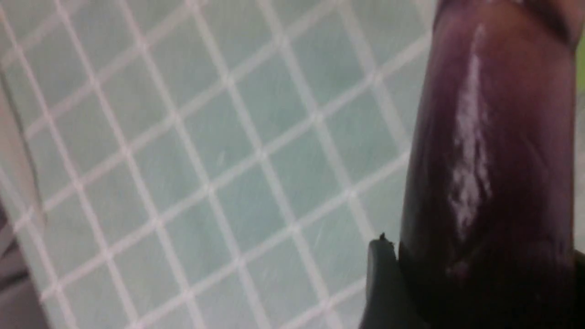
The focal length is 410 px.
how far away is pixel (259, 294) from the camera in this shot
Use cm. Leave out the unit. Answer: 27.6
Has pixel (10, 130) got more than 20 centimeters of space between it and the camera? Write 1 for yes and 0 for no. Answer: 1
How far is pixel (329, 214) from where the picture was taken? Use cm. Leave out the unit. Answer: 26.9
